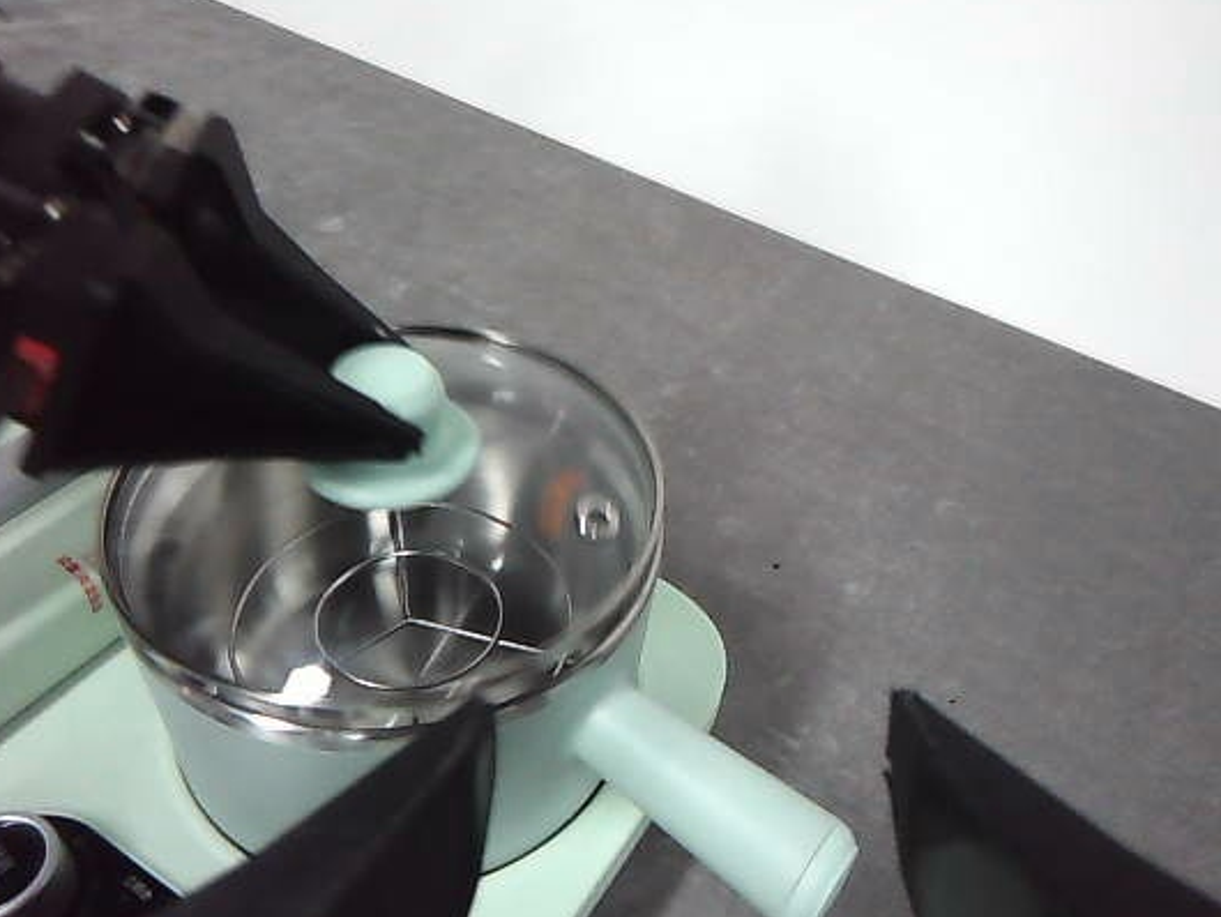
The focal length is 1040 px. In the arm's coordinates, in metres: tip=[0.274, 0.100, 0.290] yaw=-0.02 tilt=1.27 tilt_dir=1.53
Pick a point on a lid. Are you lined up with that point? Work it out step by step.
Lid: at (298, 609)
Going straight down, the gripper lands: below the picture
Offset right in the picture ≈ -0.111 m
Offset up in the picture ≈ 0.157 m
Picture right, in the arm's axes = (cos(yaw), sin(yaw)) = (cos(-0.02), sin(-0.02)) = (1.000, -0.020)
Picture up, in the arm's axes = (-sin(yaw), cos(yaw)) = (0.020, 1.000)
Move = offset right × picture right + offset up × picture up = -0.111 × (1.000, -0.020) + 0.157 × (0.020, 1.000) = (-0.108, 0.159) m
Goal = tip + move = (0.274, 0.100) + (-0.108, 0.159) = (0.166, 0.259) m
Distance to move = √((-0.108)² + 0.159²) = 0.192 m
Lined up (within 0.02 m)? 0.192 ≥ 0.02, so no
